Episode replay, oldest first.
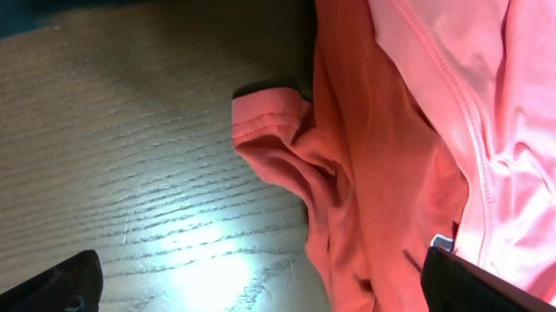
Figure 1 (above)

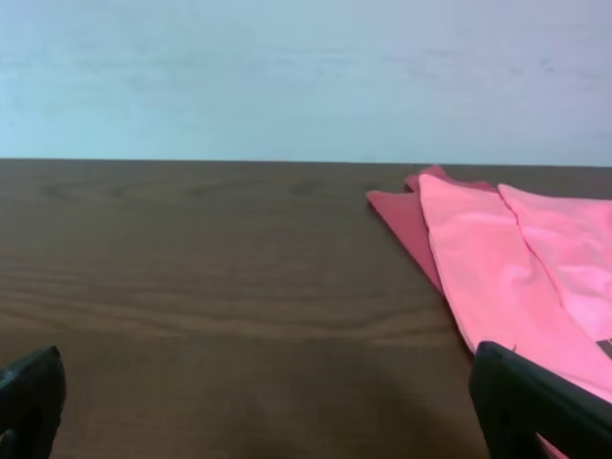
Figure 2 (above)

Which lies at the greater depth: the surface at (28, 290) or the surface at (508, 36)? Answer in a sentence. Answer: That's the surface at (508, 36).
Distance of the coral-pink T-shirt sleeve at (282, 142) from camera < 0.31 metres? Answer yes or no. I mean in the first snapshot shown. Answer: yes
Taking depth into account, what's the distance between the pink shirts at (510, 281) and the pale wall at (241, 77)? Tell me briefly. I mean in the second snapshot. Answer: 0.401 metres
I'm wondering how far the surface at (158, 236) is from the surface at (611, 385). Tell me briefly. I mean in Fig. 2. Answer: Somewhere around 0.399 metres.
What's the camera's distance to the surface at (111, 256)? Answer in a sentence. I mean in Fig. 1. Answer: Its depth is about 0.175 metres.
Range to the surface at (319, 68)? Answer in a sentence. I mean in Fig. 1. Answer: It's 0.153 metres away.
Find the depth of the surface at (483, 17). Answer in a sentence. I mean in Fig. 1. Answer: Its depth is about 0.165 metres.
